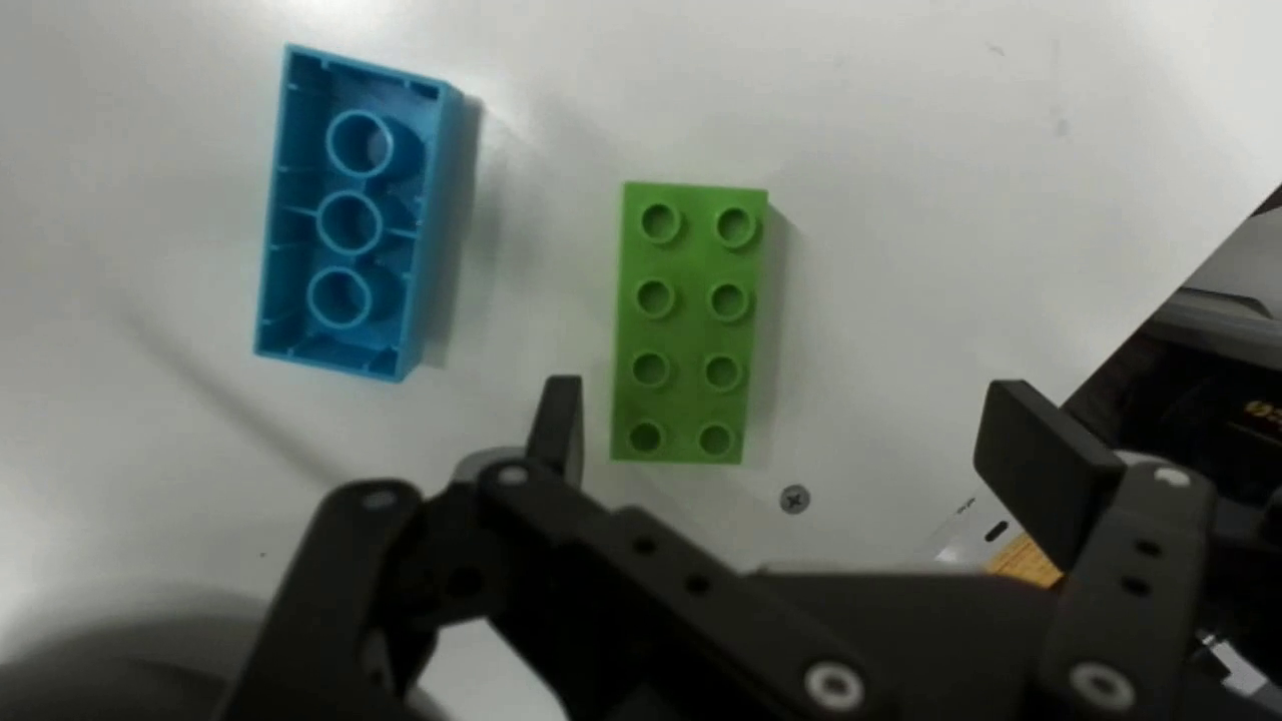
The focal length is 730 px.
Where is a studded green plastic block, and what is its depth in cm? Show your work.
Position in the image: (691, 336)
Edge pixels: (685, 463), (699, 186)
Size in pixels = √((699 − 685)² + (463 − 186)²) = 277 px
Real size ≈ 6.5 cm
Depth = focal length × real size ÷ size in pixels = 730 × 6.5 ÷ 277 = 17.1 cm
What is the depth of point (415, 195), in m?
0.165
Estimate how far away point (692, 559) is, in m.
0.088
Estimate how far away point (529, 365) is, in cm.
18.6
